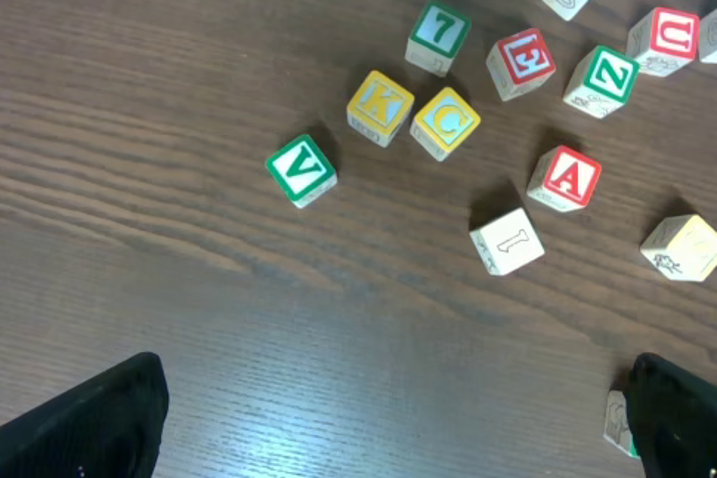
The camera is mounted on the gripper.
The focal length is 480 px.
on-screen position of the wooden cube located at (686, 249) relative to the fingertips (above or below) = Above
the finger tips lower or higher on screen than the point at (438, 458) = Higher
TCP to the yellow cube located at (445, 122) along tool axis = 207 millimetres
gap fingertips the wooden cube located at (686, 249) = 260 millimetres
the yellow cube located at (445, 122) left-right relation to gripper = Right
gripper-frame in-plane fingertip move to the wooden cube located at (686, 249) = Right 176 millimetres and down 73 millimetres
